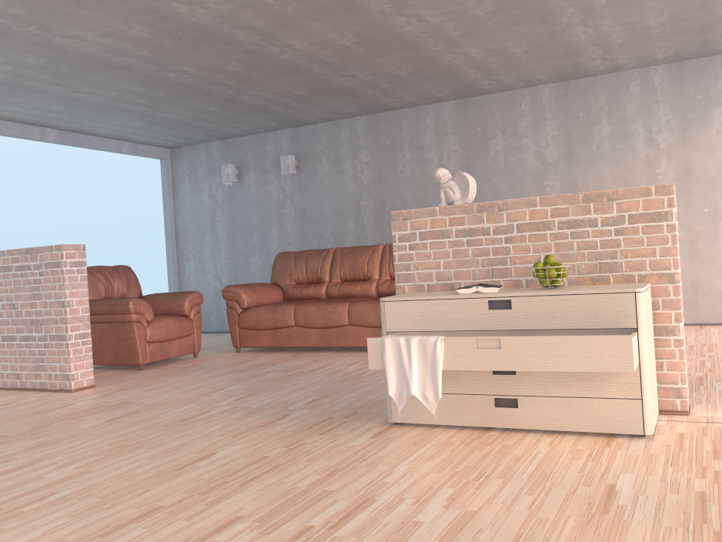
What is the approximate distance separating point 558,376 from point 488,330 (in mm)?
355

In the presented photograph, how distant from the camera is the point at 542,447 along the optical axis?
8.99 feet

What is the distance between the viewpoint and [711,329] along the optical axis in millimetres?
6031

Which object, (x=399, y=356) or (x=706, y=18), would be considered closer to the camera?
(x=399, y=356)

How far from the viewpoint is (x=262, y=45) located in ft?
16.8

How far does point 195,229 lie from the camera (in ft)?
29.4

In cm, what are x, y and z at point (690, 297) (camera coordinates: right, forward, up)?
(309, 636, -25)

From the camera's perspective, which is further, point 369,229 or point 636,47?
point 369,229

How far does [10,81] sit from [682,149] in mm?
5953

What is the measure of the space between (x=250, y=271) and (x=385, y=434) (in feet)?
18.8

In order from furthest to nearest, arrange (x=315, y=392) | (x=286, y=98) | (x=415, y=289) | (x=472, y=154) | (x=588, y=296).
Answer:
(x=472, y=154) → (x=286, y=98) → (x=315, y=392) → (x=415, y=289) → (x=588, y=296)

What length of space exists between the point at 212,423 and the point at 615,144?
4885mm

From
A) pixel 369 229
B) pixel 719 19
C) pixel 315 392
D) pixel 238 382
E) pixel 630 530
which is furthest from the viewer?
pixel 369 229

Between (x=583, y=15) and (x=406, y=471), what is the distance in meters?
3.79

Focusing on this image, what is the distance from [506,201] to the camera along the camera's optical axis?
11.2 ft

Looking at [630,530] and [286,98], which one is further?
[286,98]

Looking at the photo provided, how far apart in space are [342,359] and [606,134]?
11.3 feet

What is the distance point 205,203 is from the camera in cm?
889

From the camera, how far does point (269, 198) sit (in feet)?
27.7

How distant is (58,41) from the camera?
477cm

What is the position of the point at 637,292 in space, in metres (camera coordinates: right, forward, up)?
(1.12, 2.75, -0.09)

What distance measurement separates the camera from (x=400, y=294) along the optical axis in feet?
11.5

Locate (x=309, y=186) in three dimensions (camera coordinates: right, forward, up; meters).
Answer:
(-0.61, 8.17, 1.01)
